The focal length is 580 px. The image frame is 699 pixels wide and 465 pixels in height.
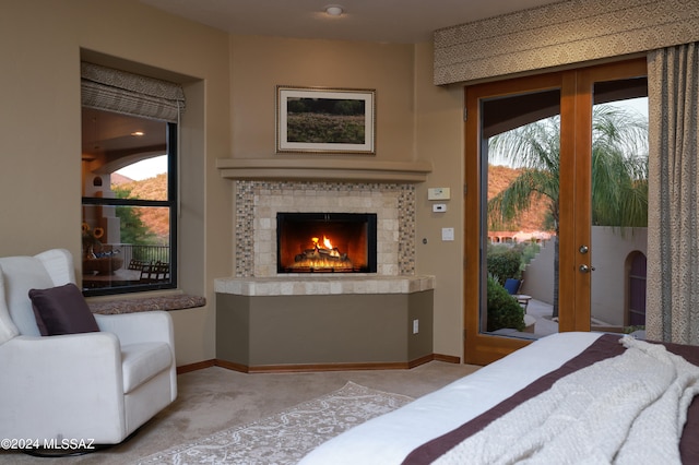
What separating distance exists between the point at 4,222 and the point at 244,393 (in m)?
1.86

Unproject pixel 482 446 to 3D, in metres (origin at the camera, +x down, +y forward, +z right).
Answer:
(0.43, 1.16, 0.27)

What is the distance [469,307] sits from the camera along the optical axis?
489cm

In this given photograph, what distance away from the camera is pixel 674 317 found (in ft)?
12.2

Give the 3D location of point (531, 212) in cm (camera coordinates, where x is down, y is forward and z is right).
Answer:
(-16, 459, 144)

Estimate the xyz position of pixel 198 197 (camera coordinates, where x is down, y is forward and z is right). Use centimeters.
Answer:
(-29, 479, -125)

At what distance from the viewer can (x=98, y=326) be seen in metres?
3.41

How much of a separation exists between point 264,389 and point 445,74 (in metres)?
2.87

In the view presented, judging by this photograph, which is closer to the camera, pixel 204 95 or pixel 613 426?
pixel 613 426

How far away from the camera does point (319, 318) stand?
15.3 feet

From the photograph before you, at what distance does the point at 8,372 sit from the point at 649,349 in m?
2.78

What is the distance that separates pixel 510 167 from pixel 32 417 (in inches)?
147

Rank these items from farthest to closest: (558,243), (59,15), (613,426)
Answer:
1. (558,243)
2. (59,15)
3. (613,426)

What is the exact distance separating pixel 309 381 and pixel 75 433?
1859mm

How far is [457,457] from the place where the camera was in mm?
1125

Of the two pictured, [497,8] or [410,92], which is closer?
[497,8]

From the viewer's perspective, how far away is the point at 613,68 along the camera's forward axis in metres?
4.12

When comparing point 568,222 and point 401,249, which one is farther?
point 401,249

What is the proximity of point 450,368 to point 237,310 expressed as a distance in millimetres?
1798

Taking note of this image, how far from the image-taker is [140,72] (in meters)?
4.49

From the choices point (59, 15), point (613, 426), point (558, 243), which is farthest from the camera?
point (558, 243)

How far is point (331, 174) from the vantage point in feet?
15.7

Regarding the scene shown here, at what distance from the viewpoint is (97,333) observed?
9.28 ft
